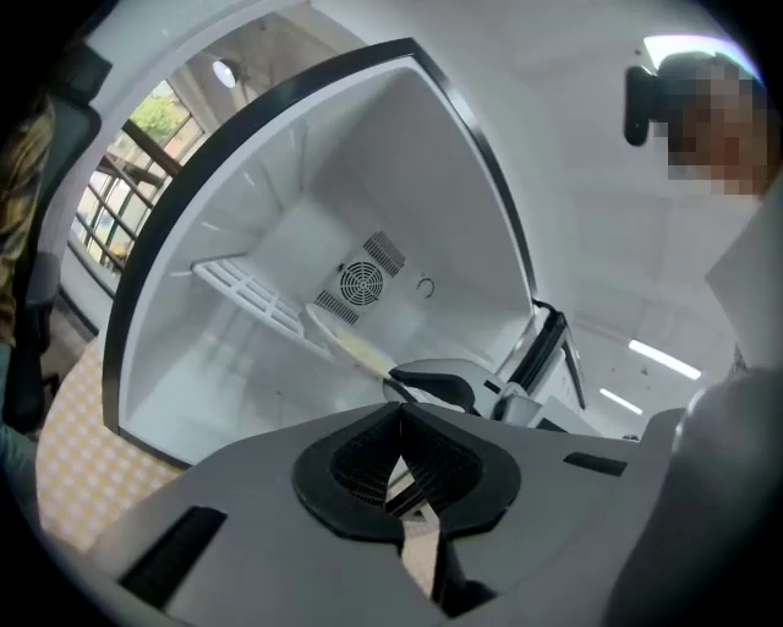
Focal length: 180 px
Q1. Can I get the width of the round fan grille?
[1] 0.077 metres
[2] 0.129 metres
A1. [1]

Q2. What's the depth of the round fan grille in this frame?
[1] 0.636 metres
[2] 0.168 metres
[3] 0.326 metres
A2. [3]

